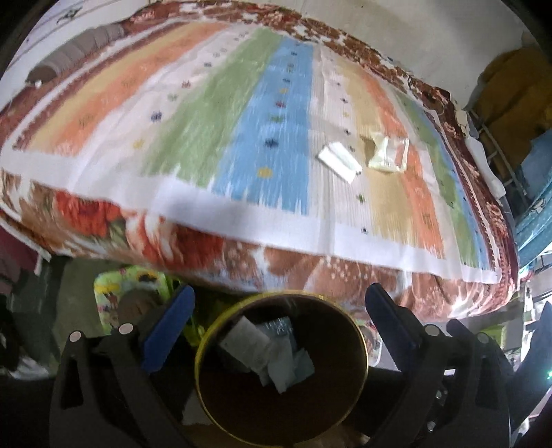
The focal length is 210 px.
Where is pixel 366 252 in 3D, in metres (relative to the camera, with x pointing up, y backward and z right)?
(-0.033, -0.262, 0.115)

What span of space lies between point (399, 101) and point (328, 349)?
87.1 centimetres

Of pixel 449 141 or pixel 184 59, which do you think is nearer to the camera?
pixel 184 59

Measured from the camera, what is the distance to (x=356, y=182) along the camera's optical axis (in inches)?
12.29

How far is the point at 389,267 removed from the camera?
0.27 metres

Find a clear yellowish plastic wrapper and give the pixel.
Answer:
(388,153)

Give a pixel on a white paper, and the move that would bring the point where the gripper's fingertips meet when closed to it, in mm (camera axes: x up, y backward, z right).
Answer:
(340, 160), offset (140, -182, 96)

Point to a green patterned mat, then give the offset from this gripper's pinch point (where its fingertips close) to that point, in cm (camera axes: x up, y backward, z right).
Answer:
(124, 286), offset (-11.0, -27.5, -38.2)

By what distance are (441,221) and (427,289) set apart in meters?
0.18

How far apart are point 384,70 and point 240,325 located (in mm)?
1189

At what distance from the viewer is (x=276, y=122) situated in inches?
12.53

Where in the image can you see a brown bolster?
(76, 52)

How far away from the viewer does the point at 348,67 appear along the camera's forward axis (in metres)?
0.60

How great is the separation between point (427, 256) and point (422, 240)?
0.03 metres

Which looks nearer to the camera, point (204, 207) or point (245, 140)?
point (204, 207)

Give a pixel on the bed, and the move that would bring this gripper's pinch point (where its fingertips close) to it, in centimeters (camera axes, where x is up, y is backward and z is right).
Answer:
(242, 255), offset (0.5, -9.5, -4.0)

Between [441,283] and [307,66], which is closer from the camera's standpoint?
[441,283]

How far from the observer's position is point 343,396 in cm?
25.0

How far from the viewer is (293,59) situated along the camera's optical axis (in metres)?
0.48

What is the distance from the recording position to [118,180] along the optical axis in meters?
0.20

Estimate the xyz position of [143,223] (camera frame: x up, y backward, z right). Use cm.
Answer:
(0.5, -19.9, -15.0)

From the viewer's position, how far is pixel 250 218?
234 millimetres
